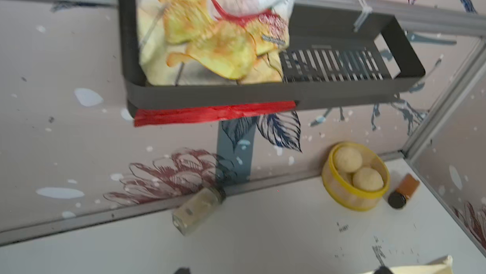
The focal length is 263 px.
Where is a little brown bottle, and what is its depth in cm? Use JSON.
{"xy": [405, 189], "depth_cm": 69.5}
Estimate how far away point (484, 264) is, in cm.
63.9
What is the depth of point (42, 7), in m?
0.304
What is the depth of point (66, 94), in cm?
37.6
